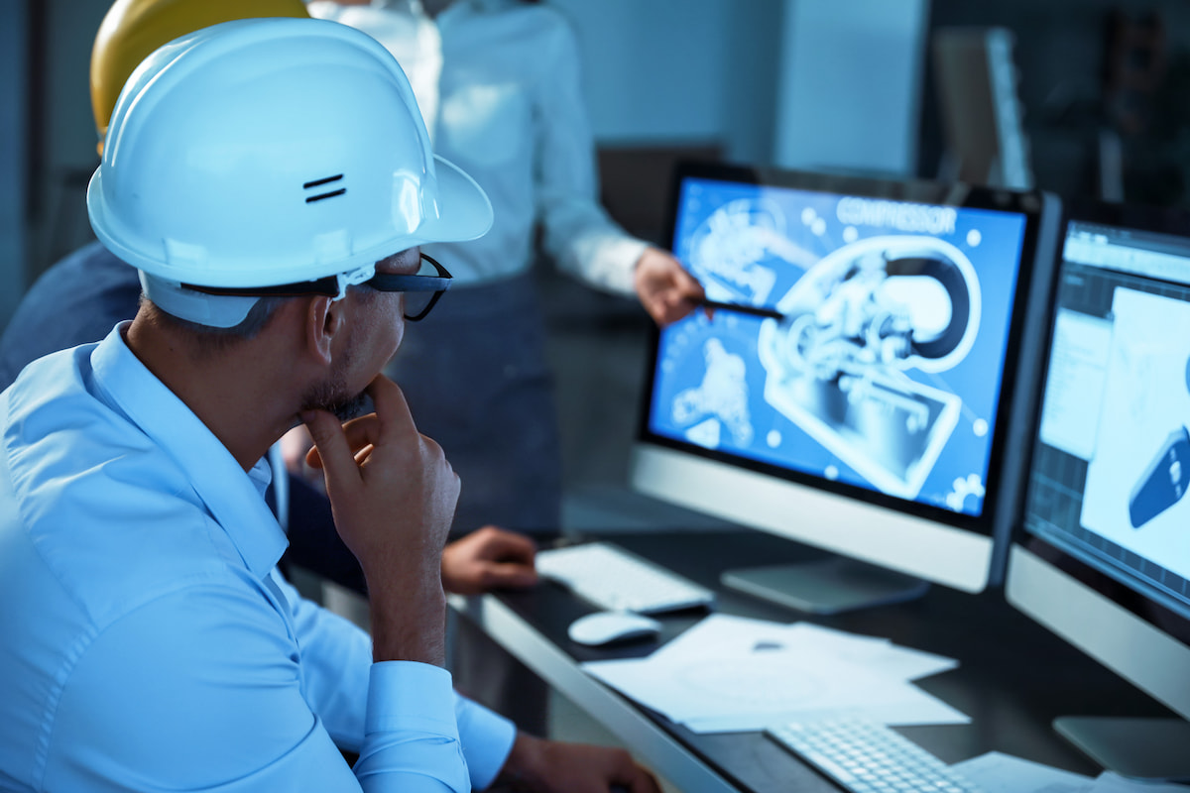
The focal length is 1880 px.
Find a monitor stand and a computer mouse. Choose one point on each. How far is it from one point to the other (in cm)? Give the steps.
Monitor stand: pixel (827, 585), depth ~ 205.6 cm
Computer mouse: pixel (611, 626), depth ~ 187.5 cm
Gap across the image ~ 24.0 cm
Depth gap = 205.6 - 187.5 = 18.1 cm
Distance = sqrt(gap across the image**2 + depth gap**2) = sqrt(24.0**2 + 18.1**2) = 30.1 cm
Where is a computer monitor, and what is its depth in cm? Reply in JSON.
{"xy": [851, 374], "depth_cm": 195.2}
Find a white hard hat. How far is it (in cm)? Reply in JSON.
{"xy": [273, 162], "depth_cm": 140.5}
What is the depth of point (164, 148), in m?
1.399
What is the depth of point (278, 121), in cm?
140.4
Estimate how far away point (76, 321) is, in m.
1.823
